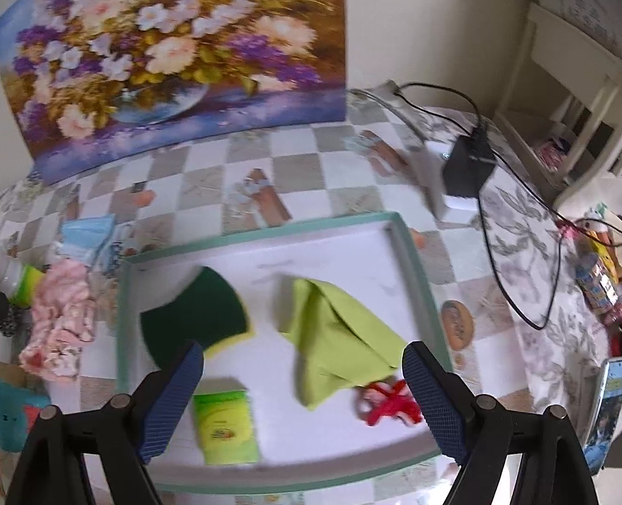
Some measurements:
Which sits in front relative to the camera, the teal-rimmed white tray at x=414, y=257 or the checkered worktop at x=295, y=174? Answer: The teal-rimmed white tray, I think.
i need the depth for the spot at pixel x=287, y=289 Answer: The spot at pixel x=287, y=289 sits about 27.2 cm away.
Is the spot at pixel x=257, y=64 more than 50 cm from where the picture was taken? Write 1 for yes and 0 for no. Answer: 0
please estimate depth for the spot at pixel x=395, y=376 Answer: 22.8 cm.
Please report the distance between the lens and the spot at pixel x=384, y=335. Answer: I'd say 23.6 cm.
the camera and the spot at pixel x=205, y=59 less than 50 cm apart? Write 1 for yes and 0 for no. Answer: 1
